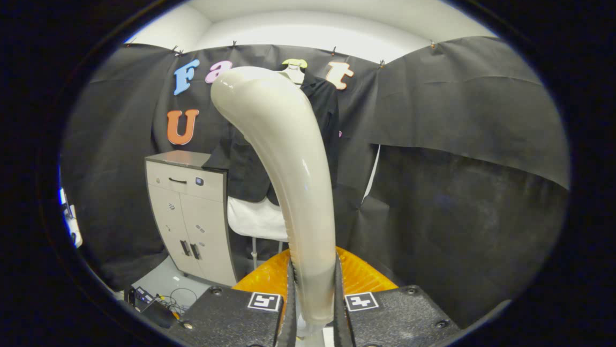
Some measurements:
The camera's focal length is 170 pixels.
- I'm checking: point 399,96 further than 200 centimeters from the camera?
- no
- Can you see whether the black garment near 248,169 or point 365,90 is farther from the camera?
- point 365,90
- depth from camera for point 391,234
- about 90.6 centimeters
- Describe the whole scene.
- A gripper holds a glossy, off-white curved object upright in the center of a fisheye view. Behind it, black sheets cover the walls, with colorful letters attached near the top and a pale cabinet on the left. A dark garment hangs at the back, and something shiny and orange-yellow lies below, behind the gripper.
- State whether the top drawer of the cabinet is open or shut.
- Shut
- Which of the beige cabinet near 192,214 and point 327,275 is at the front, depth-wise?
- point 327,275
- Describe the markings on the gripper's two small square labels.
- They have black-and-white blocky patterns like fiducial markers.
